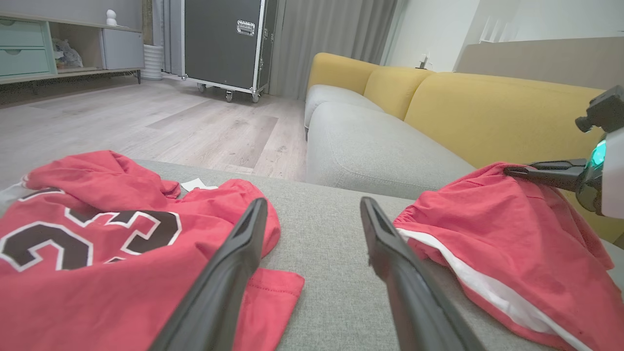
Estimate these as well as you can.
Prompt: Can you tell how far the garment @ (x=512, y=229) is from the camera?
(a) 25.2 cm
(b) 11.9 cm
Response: a

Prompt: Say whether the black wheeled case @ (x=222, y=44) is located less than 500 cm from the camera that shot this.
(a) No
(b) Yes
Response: b

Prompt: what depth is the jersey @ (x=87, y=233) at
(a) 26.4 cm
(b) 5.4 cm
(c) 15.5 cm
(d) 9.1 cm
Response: c

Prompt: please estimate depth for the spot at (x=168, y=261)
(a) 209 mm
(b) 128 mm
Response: b

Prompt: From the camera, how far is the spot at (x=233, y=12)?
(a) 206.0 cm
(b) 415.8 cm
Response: a

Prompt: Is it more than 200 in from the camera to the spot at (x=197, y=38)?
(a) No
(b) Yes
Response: a

